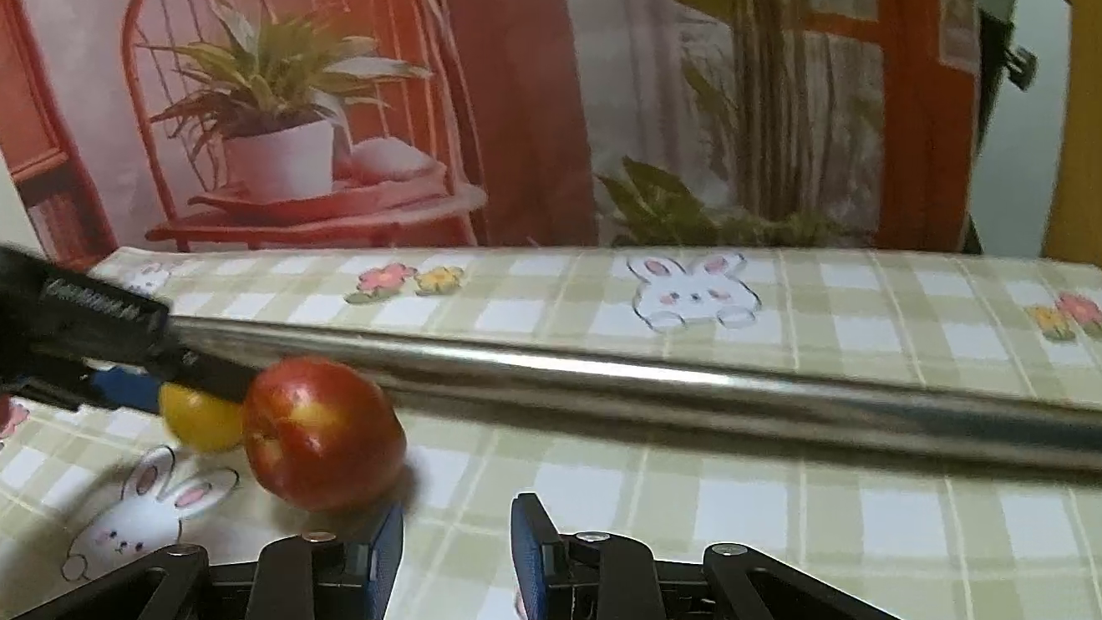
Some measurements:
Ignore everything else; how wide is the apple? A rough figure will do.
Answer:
65 mm.
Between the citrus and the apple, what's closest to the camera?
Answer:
The apple.
